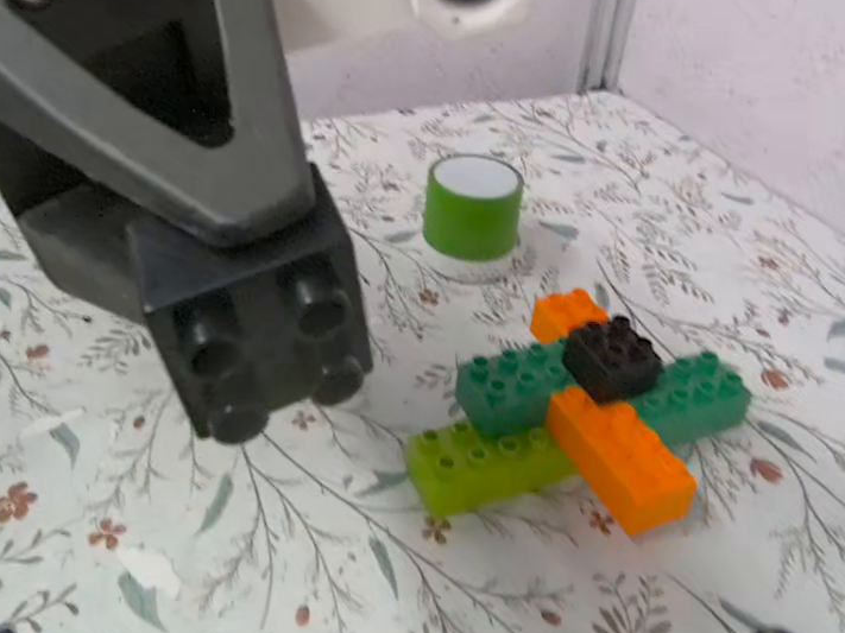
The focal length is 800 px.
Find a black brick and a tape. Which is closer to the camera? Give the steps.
Black brick: at (262, 349), depth ≈ 11.9 cm
Tape: at (467, 220), depth ≈ 49.8 cm
Compare the depths: 11.9 < 49.8
Closer: black brick
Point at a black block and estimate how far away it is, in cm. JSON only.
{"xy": [609, 355], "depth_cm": 36.9}
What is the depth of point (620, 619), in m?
0.33
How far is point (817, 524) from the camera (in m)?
0.38
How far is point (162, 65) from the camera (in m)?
0.15
